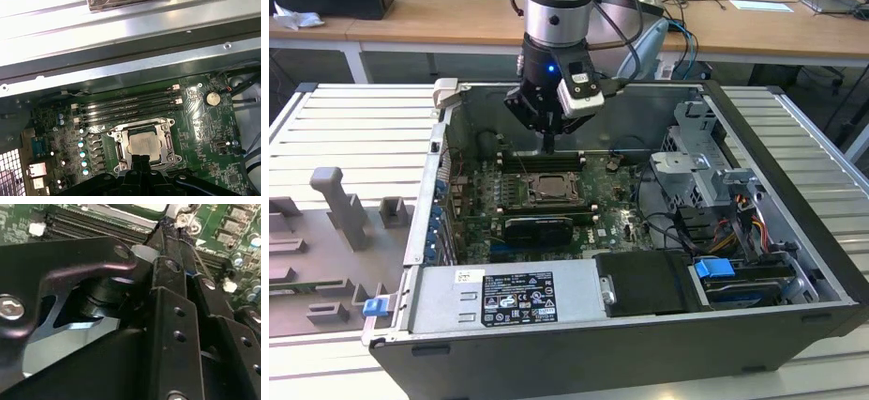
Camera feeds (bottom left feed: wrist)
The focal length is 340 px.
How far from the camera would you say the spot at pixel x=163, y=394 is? Close to 66mm.
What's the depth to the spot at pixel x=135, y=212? The depth is 230mm.
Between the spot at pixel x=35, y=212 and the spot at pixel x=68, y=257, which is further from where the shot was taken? Looks like the spot at pixel x=35, y=212.
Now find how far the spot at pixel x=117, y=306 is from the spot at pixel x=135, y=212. approx 134mm
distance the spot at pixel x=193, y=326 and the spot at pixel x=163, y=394 It comes to 28mm.
